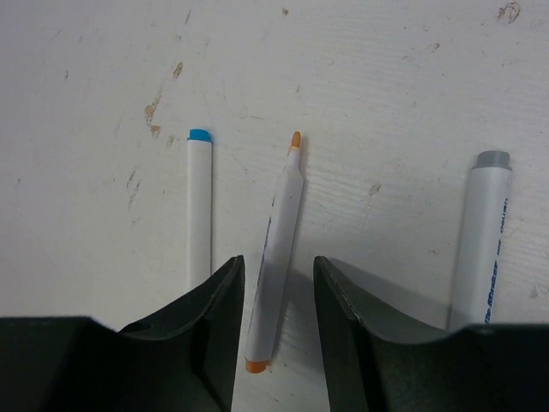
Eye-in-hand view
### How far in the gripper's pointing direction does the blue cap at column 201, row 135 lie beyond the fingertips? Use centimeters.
That'd be 6.1 cm.

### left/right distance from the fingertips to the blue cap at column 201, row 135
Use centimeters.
Just about 4.1 cm to the left.

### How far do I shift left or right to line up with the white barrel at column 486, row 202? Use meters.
0.075 m to the right, roughly.

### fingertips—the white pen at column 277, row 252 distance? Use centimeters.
Close to 0.9 cm.

